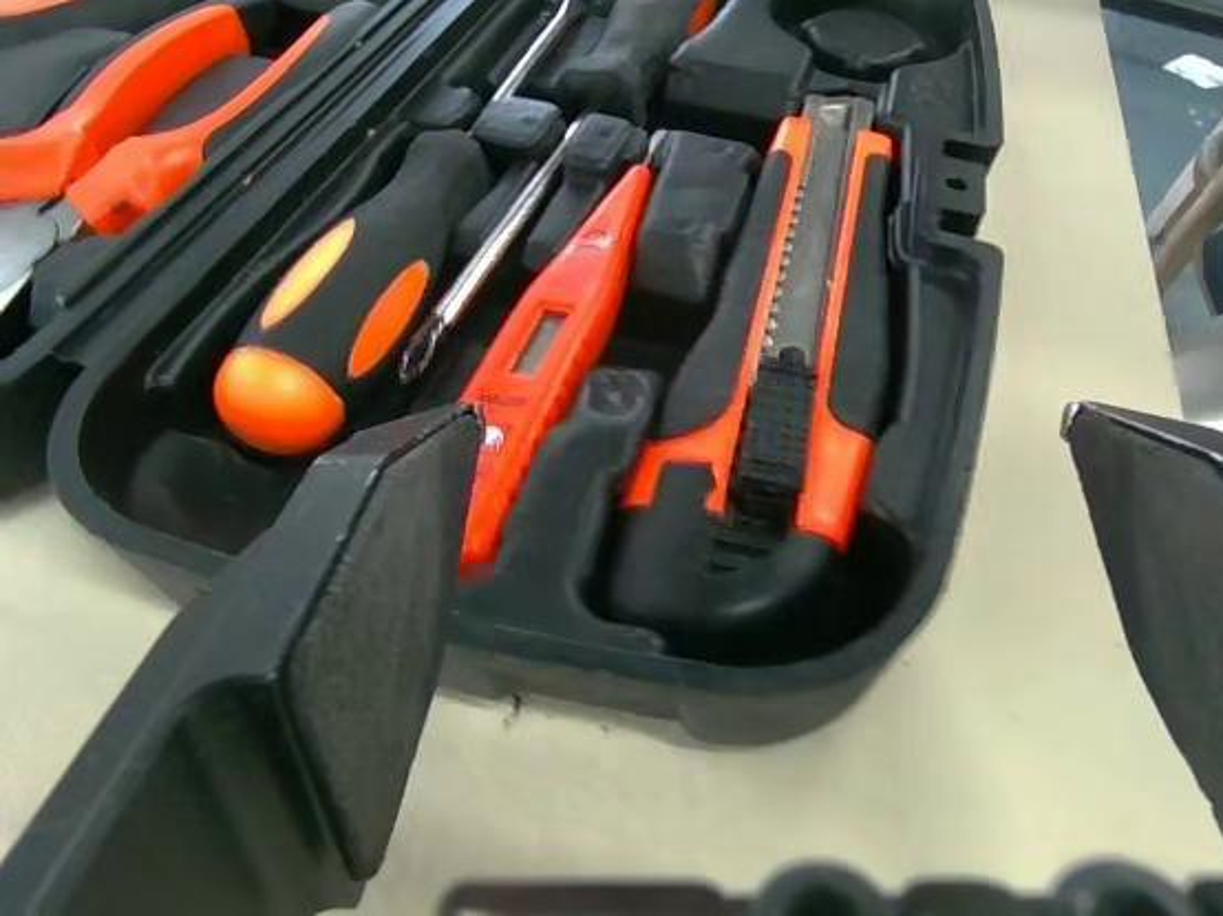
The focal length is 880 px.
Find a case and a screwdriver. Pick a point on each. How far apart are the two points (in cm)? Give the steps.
Case: pixel (111, 363), depth: about 14.3 cm
Screwdriver: pixel (537, 363), depth: about 15.7 cm
Offset across the image: about 6.9 cm
Depth offset = 15.7 - 14.3 = 1.4 cm
Straight-line distance = sqrt(offset across the image^2 + depth offset^2) = sqrt(6.9^2 + 1.4^2) = 7.0 cm
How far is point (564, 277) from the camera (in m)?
0.173
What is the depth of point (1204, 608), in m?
0.078
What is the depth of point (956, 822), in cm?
14.8
